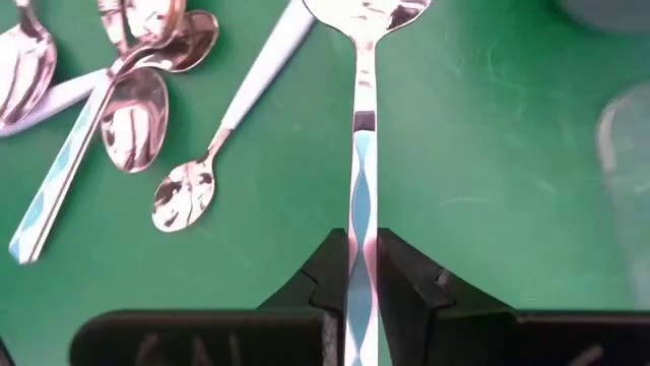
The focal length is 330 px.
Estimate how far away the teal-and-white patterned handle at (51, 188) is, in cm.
20.0
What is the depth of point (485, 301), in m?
0.061
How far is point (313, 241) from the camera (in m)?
0.197
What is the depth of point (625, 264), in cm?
18.8
